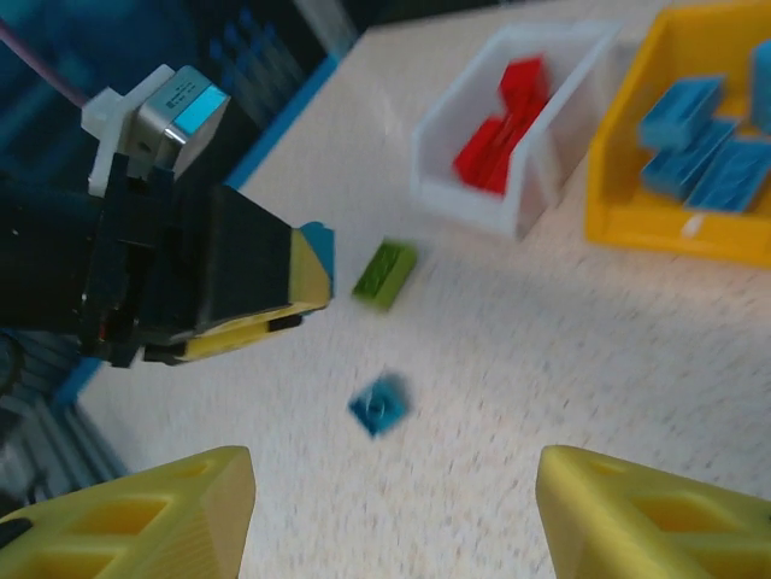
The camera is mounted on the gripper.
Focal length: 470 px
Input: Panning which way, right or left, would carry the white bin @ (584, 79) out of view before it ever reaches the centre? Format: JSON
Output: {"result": "left"}
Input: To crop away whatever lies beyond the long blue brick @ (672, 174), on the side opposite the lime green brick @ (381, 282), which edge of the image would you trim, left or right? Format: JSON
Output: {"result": "right"}
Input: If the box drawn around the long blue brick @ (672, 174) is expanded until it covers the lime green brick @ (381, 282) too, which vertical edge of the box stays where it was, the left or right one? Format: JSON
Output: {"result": "right"}
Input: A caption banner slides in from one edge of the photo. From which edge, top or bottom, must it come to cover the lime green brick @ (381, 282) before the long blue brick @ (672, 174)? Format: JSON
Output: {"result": "bottom"}
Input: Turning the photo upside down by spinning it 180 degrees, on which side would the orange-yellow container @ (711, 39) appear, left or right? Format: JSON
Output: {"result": "left"}
